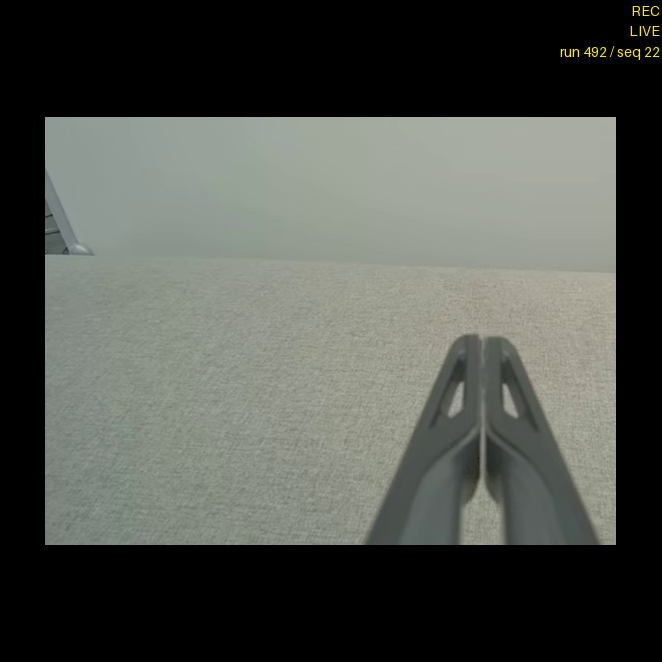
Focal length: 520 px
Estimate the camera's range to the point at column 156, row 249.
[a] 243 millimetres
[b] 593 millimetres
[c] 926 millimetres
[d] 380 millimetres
[c] 926 millimetres
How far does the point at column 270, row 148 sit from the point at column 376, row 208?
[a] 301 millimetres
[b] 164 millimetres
[b] 164 millimetres
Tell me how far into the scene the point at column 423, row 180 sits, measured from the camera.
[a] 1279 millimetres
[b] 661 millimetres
[b] 661 millimetres
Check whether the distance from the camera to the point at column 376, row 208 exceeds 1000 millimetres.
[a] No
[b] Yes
[a] No
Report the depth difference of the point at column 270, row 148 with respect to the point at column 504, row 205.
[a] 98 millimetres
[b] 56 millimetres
[a] 98 millimetres
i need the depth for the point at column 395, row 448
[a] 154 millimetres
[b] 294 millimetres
[b] 294 millimetres
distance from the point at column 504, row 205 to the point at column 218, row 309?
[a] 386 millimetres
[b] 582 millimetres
[a] 386 millimetres
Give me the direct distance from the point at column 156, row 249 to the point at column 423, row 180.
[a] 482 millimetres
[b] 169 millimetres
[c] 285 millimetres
[a] 482 millimetres
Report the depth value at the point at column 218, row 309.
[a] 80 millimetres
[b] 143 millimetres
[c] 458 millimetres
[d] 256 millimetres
[c] 458 millimetres
